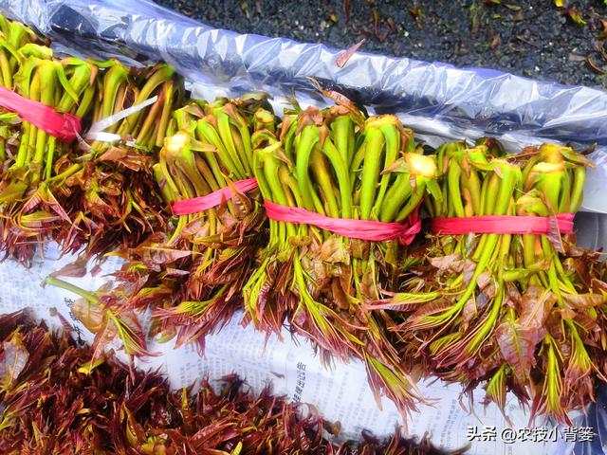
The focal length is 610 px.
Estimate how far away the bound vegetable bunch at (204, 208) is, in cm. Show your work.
Opposite edges: (247, 94), (154, 336)
True size: about 17.6 cm
Size in pixels = sqrt((247 - 154)^2 + (336 - 94)^2) = 259 px
Distance from the camera = focal length * true size / size in pixels = 610 * 17.6 / 259 = 41.5 cm
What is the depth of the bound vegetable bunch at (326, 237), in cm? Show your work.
Opposite edges: (395, 117), (376, 394)
True size: about 17.7 cm
Size in pixels = sqrt((395 - 376)^2 + (394 - 117)^2) = 278 px
Distance from the camera = focal length * true size / size in pixels = 610 * 17.7 / 278 = 38.8 cm
